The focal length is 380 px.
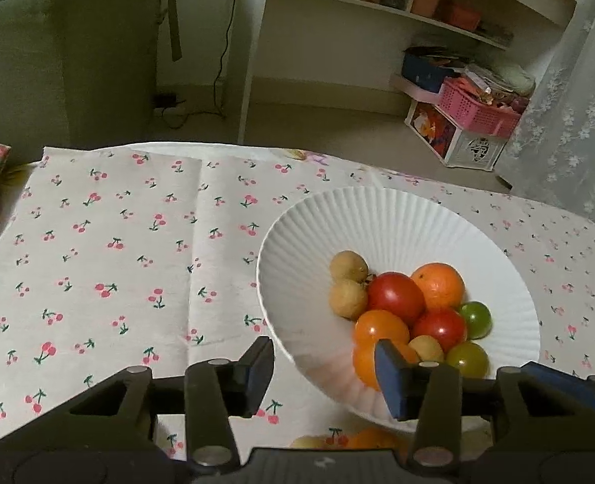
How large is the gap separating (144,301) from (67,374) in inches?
3.04

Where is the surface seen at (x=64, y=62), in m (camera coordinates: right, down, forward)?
(-0.227, -0.174, 0.278)

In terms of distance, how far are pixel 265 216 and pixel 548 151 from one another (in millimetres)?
995

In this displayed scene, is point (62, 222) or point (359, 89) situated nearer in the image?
point (62, 222)

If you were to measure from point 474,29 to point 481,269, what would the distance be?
1.155 meters

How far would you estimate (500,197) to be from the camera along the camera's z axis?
1.435ft

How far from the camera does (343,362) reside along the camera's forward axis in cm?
21.0

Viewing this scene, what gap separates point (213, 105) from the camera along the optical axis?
113.3 centimetres

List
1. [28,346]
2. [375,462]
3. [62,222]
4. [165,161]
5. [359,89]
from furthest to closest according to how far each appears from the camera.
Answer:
[359,89] > [165,161] > [62,222] > [28,346] > [375,462]

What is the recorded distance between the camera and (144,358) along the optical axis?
0.216 meters

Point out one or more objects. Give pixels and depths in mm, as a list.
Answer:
- white ribbed plate (401, 229): 307 mm
- cloth (366, 440): 180 mm

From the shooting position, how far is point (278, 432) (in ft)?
0.652

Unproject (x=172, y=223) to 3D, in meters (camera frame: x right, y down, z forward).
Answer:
(-0.106, -0.016, 0.304)

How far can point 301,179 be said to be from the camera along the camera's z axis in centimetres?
37.4

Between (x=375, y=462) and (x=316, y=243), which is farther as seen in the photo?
(x=316, y=243)

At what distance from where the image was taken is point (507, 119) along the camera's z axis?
1053 mm

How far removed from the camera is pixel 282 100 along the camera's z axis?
1.289m

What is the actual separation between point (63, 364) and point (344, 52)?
1294mm
